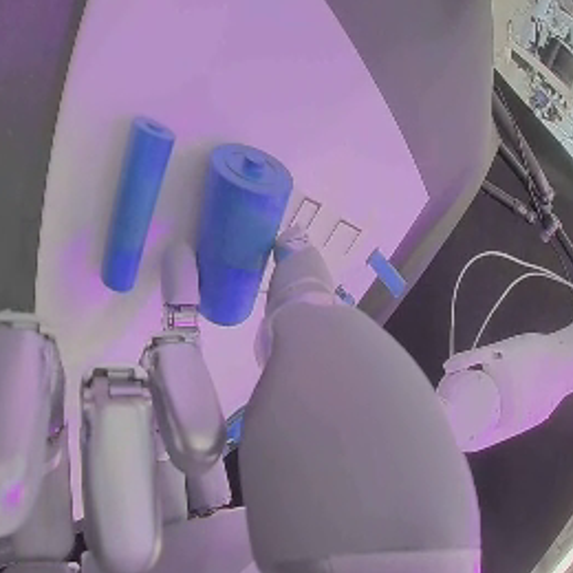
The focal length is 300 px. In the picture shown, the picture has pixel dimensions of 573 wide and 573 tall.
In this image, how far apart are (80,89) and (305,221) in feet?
0.41

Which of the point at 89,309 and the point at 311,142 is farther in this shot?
the point at 311,142

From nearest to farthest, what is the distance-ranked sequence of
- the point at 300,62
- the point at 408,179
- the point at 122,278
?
the point at 122,278 → the point at 300,62 → the point at 408,179

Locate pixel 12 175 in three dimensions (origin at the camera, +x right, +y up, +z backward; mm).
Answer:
(-81, 31, -64)

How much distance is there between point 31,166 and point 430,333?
2.699 ft

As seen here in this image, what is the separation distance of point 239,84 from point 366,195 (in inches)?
5.91

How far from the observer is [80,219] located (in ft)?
0.28

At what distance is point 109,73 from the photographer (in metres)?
0.07

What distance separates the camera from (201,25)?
0.267ft

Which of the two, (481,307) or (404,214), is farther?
(481,307)

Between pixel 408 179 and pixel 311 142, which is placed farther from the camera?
pixel 408 179

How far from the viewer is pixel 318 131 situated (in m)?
0.15

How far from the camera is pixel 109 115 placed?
77 millimetres

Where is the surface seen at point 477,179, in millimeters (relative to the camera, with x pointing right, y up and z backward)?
(403, 187, -559)

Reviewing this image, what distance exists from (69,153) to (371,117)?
0.17 meters

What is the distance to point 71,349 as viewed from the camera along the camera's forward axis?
4.44 inches

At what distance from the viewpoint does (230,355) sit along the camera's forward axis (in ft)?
0.78

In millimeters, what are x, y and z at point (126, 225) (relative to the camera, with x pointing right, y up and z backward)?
(-51, 17, -88)

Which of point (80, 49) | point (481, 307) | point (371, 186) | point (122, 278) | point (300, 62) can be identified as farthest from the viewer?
point (481, 307)

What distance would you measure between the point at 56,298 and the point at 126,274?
3.4 centimetres

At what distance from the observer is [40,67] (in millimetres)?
56

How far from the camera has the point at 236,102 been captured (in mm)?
108

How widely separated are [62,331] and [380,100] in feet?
0.66
